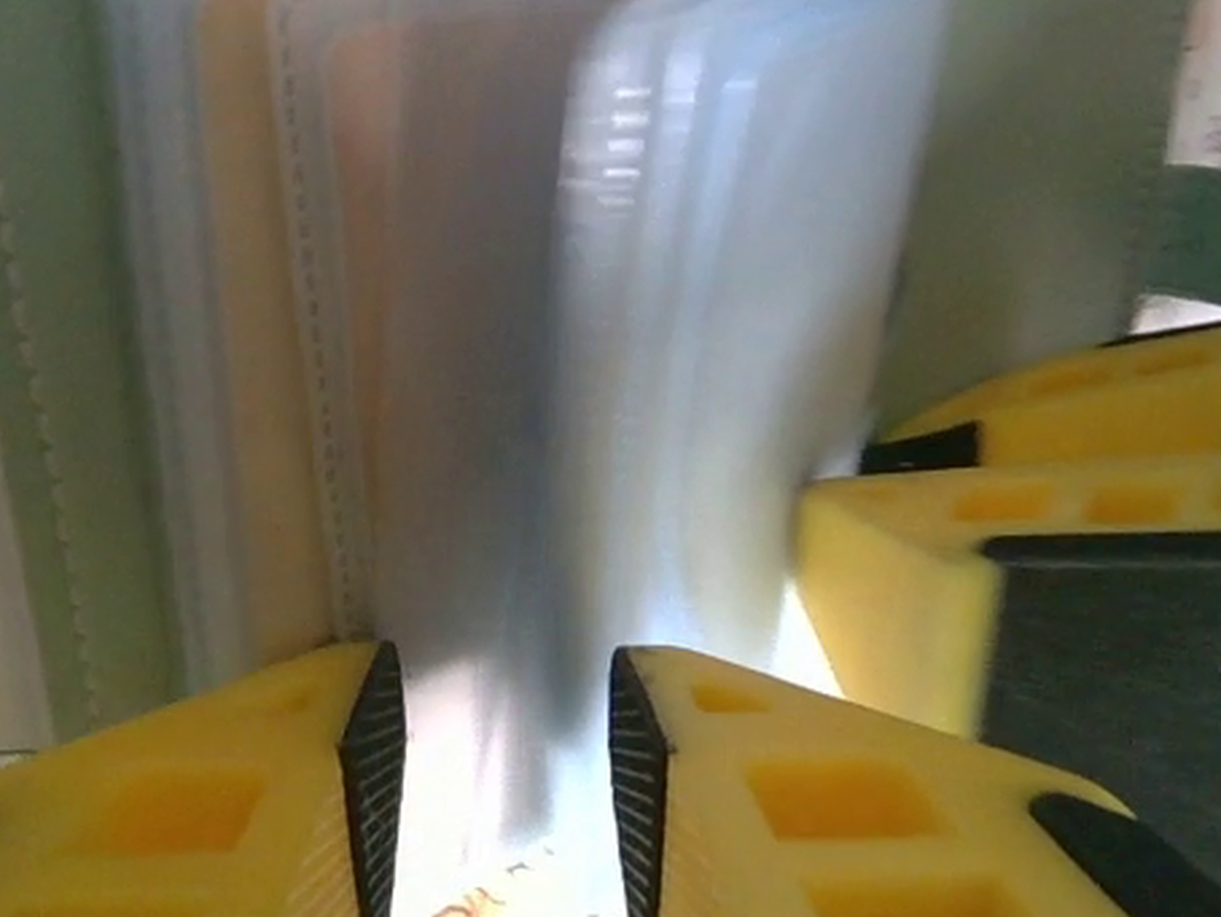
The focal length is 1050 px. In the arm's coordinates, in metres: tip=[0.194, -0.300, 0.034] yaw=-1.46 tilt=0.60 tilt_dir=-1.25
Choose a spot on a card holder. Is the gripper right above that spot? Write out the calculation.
Card holder: pixel (22, 281)
Spot straight below the gripper: (400, 587)
Error right in the picture ≈ -0.031 m
Error up in the picture ≈ 0.040 m
Picture right, in the arm's axes = (cos(yaw), sin(yaw)) = (cos(-1.46), sin(-1.46)) = (0.111, -0.994)
Picture up, in the arm's axes = (-sin(yaw), cos(yaw)) = (0.994, 0.111)
Move = error right * picture right + error up * picture up = -0.031 * (0.111, -0.994) + 0.040 * (0.994, 0.111) = (0.036, 0.035) m
Goal = tip + move = (0.194, -0.300) + (0.036, 0.035) = (0.230, -0.265) m
Length of the move = sqrt(0.036^2 + 0.035^2) = 0.050 m
Lined up (within 0.02 m)? 0.050 >= 0.02, so no
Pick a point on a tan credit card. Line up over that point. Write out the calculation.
Tan credit card: pixel (243, 307)
Spot straight below the gripper: (400, 587)
Error right in the picture ≈ -0.014 m
Error up in the picture ≈ 0.034 m
Picture right, in the arm's axes = (cos(yaw), sin(yaw)) = (cos(-1.46), sin(-1.46)) = (0.111, -0.994)
Picture up, in the arm's axes = (-sin(yaw), cos(yaw)) = (0.994, 0.111)
Move = error right * picture right + error up * picture up = -0.014 * (0.111, -0.994) + 0.034 * (0.994, 0.111) = (0.032, 0.018) m
Goal = tip + move = (0.194, -0.300) + (0.032, 0.018) = (0.226, -0.282) m
Length of the move = sqrt(0.032^2 + 0.018^2) = 0.037 m
Lined up already (within 0.02 m)? 0.037 >= 0.02, so no
